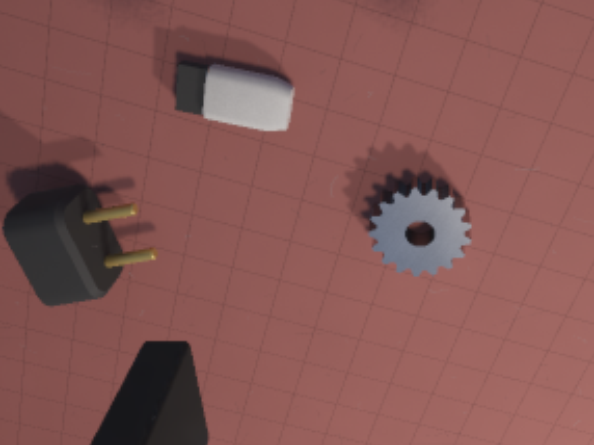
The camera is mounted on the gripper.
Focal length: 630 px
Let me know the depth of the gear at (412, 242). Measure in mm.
It's about 230 millimetres away.
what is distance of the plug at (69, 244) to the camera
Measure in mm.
235 millimetres.
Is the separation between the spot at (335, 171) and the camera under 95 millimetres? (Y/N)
N
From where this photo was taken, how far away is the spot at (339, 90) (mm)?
It's about 212 millimetres away.
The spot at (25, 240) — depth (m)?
Estimated at 0.236 metres.
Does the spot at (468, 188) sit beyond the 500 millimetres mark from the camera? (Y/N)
N
